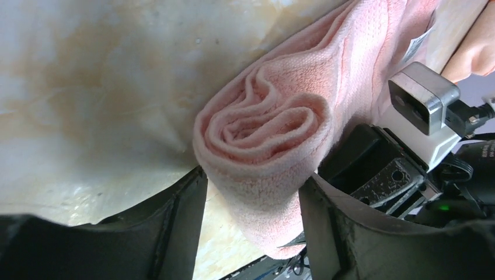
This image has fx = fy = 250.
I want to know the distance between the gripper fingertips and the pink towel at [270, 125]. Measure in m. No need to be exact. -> ~0.04 metres
